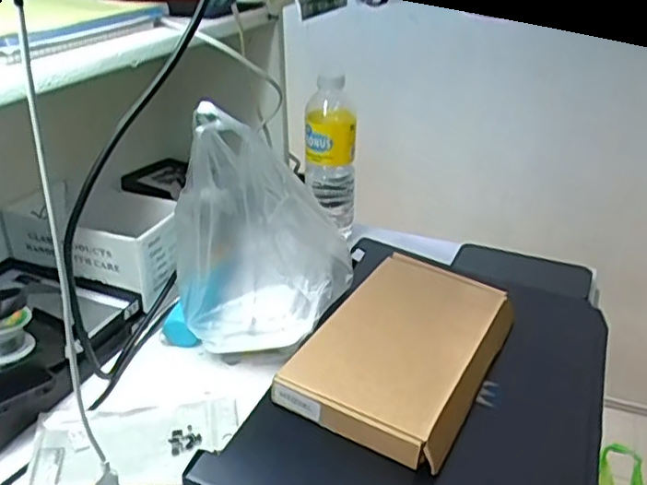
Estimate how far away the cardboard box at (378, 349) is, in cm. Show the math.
Endpoints: (438, 266), (350, 440)
Actual size: about 16.7 cm
Size in the image = sqrt((438 - 350)^2 + (440 - 266)^2) = 195 px
Focal length: about 640 px
Depth = focal length * actual size / size in the image = 640 * 16.7 / 195 = 54.8 cm
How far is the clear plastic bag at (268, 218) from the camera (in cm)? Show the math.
Endpoints: (210, 101), (210, 352)
Actual size: about 23.6 cm
Size in the image = 352 - 101 = 251 px
Depth = focal length * actual size / size in the image = 640 * 23.6 / 251 = 60.2 cm
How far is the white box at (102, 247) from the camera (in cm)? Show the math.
Endpoints: (1, 209), (169, 277)
Actual size: about 20.1 cm
Size in the image = sqrt((169 - 1)^2 + (277 - 209)^2) = 181 px
Depth = focal length * actual size / size in the image = 640 * 20.1 / 181 = 71.1 cm
